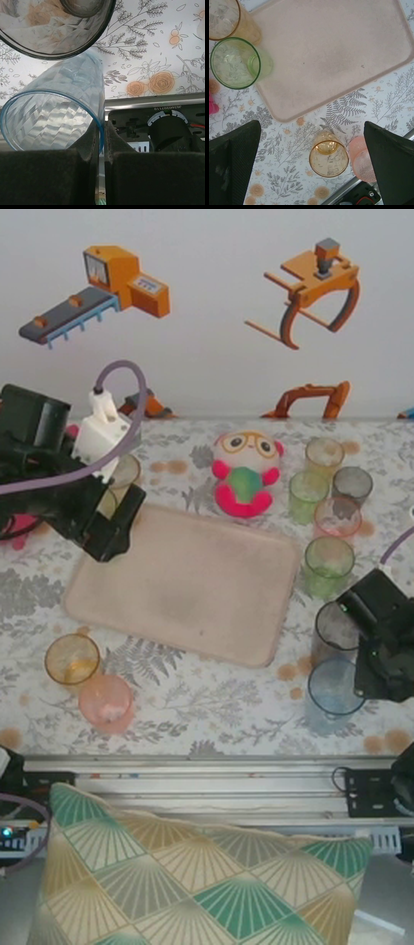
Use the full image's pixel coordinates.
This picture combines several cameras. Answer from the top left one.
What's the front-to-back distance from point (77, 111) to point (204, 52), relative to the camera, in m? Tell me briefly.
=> Just about 0.051 m.
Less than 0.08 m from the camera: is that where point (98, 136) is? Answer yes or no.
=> No.
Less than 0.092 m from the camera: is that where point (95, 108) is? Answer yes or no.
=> No.
